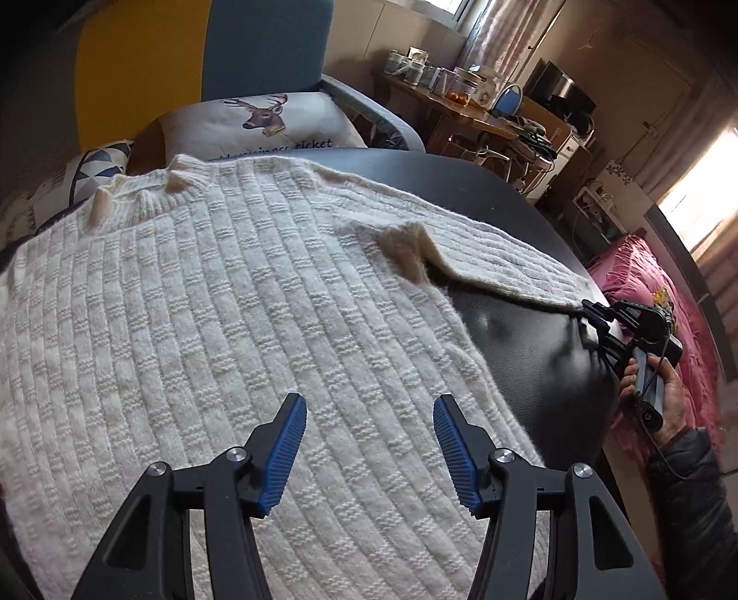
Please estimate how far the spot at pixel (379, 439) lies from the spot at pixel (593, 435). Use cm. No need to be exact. Around 26 cm, point to point.
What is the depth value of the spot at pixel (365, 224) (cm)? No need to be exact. I'd estimate 26 cm.
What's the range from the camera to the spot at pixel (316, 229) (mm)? Maybe 252 mm.
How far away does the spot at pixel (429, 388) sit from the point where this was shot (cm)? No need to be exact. The spot at pixel (429, 388) sits about 20 cm away.
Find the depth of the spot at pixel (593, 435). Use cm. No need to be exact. Approximately 22 cm.
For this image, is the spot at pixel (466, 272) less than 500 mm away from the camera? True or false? true
